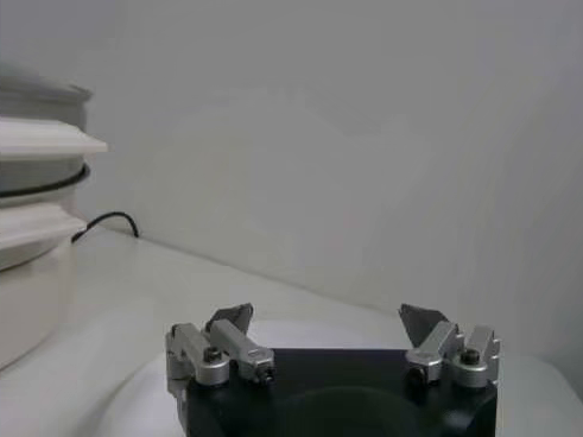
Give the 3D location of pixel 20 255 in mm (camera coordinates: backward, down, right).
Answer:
(-299, 28, -203)

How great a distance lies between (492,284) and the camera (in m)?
0.490

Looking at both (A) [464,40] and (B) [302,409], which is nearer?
(B) [302,409]

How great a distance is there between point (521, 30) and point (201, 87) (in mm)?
417

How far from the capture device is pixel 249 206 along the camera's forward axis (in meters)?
0.574

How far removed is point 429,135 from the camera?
18.86 inches

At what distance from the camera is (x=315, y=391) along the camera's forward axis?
0.137 m

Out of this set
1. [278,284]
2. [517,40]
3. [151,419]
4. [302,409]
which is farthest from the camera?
[278,284]

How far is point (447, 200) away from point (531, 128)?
0.411ft

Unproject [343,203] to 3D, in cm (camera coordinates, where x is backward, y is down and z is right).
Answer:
(-53.0, -2.0, 7.2)

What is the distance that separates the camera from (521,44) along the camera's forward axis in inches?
16.93

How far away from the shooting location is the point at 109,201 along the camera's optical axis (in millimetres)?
650

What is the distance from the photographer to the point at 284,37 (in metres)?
0.519

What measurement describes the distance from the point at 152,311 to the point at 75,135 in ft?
0.758

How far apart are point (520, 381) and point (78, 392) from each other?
0.454 metres

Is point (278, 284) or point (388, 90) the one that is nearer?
point (388, 90)

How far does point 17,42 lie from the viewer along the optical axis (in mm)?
644

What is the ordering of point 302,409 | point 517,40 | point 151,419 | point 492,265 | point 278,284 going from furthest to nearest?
point 278,284 → point 492,265 → point 517,40 → point 151,419 → point 302,409

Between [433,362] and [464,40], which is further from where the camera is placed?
[464,40]

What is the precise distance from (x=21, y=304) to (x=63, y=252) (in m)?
0.060

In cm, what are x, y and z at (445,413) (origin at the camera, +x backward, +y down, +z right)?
(-12.5, 6.4, 5.1)

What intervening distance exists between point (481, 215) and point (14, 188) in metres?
0.475

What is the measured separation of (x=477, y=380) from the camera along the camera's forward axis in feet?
0.461
